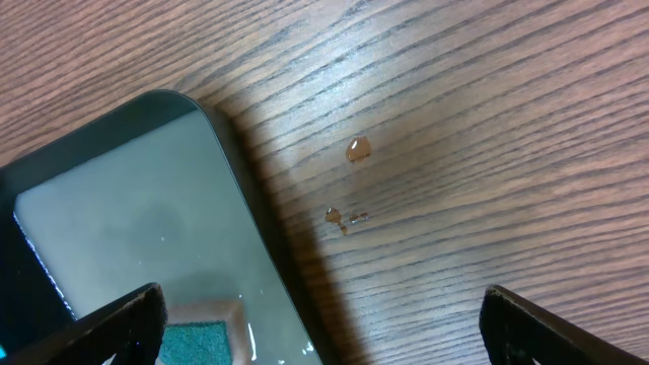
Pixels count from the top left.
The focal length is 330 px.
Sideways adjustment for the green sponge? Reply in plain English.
The lateral shift required before the jaws line up with the green sponge is 7.5 centimeters left.
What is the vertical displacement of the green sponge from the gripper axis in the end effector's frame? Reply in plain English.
Looking through the wrist camera, the vertical separation between the gripper's forward line and the green sponge is 9.5 centimeters down.
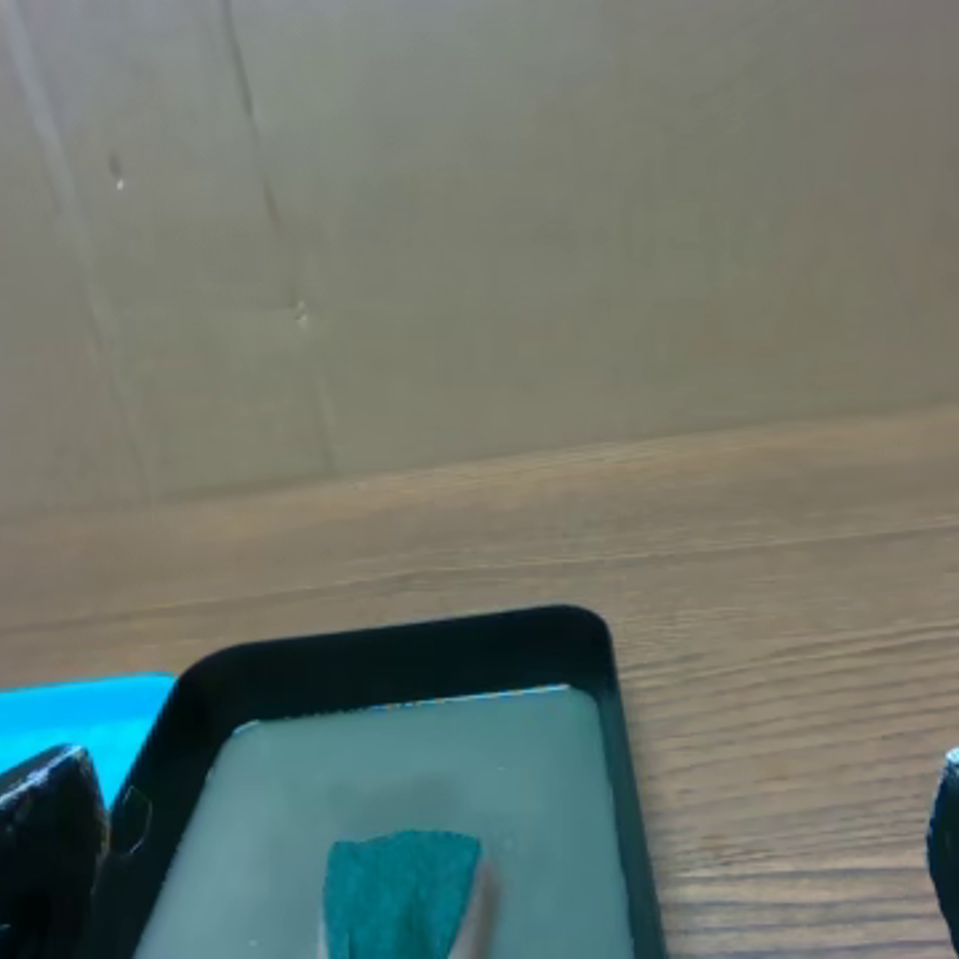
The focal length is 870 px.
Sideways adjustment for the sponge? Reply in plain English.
The lateral shift required before the jaws line up with the sponge is 3.3 centimeters left.
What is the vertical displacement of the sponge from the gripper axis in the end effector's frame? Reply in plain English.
Looking through the wrist camera, the vertical separation between the gripper's forward line and the sponge is 15.5 centimeters down.
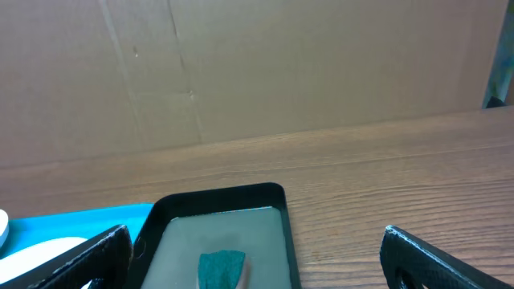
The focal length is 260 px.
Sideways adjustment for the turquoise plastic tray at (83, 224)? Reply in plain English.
The lateral shift required before the jaws line up with the turquoise plastic tray at (83, 224) is 27.8 centimeters left.
